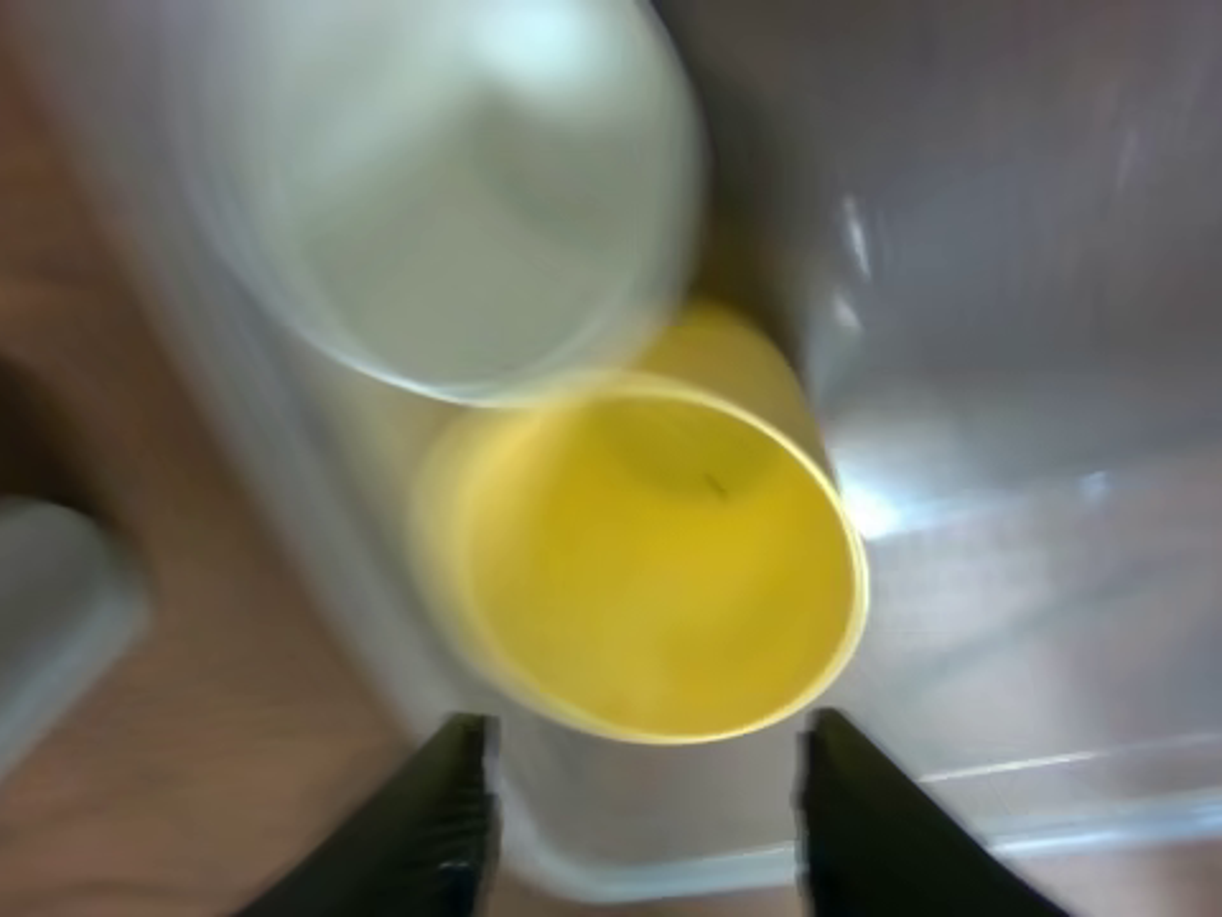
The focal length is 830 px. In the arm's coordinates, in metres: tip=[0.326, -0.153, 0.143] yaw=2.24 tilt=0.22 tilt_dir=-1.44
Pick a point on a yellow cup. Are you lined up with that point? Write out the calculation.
Yellow cup: at (640, 548)
Spot straight below the gripper: (721, 426)
Offset right in the image ≈ -0.015 m
Offset up in the image ≈ -0.021 m
Image right, in the arm's axes = (cos(yaw), sin(yaw)) = (cos(2.24), sin(2.24)) = (-0.620, 0.784)
Image up, in the arm's axes = (-sin(yaw), cos(yaw)) = (-0.784, -0.620)
Move = offset right × image right + offset up × image up = -0.015 × (-0.620, 0.784) + (-0.021) × (-0.784, -0.620) = (0.026, 0.001) m
Target = tip + move = (0.326, -0.153) + (0.026, 0.001) = (0.352, -0.152) m
Distance to move = √(0.026² + 0.001²) = 0.026 m
Lined up (within 0.02 m)? 0.026 ≥ 0.02, so no
